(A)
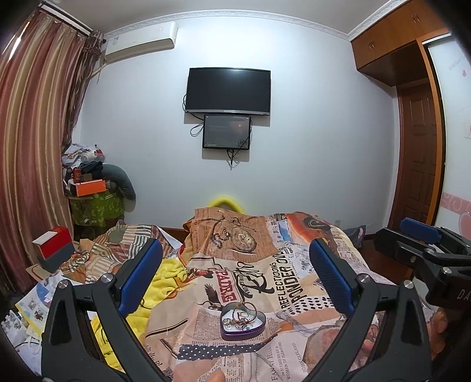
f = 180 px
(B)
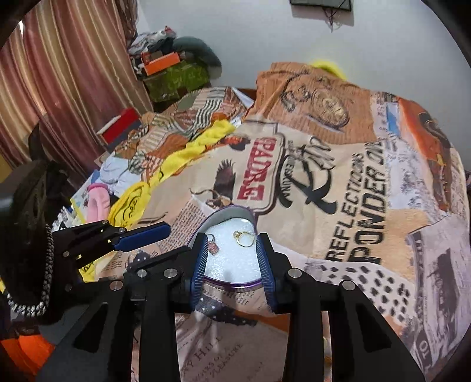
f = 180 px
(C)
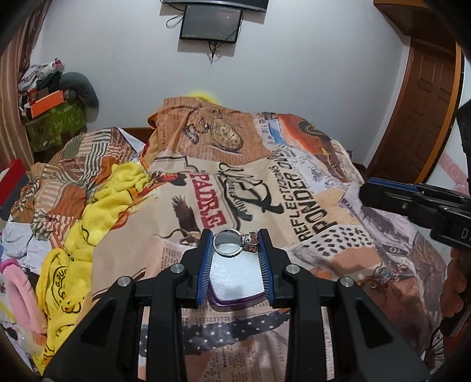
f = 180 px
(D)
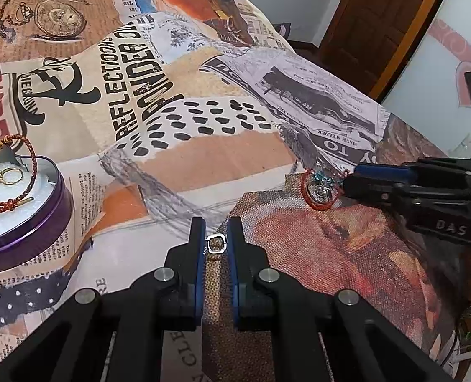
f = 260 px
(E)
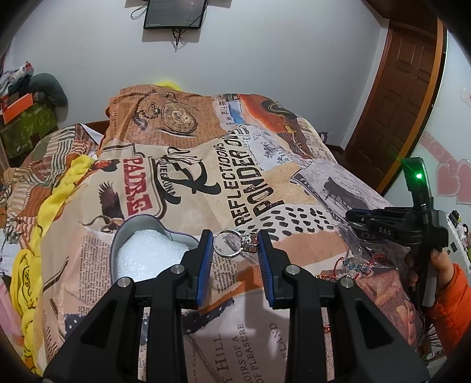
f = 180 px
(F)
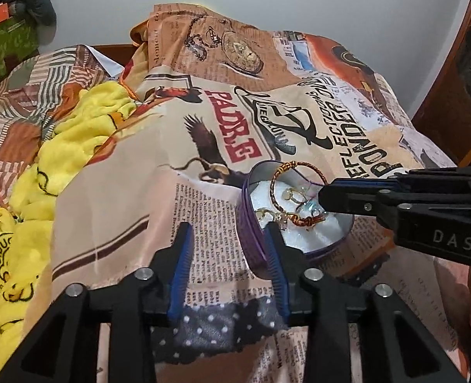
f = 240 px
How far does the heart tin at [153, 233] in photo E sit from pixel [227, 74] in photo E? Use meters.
1.39
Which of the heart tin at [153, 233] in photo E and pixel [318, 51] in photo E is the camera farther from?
pixel [318, 51] in photo E
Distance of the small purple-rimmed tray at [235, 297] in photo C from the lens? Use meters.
0.16
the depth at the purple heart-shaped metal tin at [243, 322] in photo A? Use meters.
0.31
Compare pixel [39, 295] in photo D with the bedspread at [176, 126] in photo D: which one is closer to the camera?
pixel [39, 295] in photo D
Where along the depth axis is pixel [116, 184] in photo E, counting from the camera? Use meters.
0.23
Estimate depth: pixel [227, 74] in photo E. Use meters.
1.20
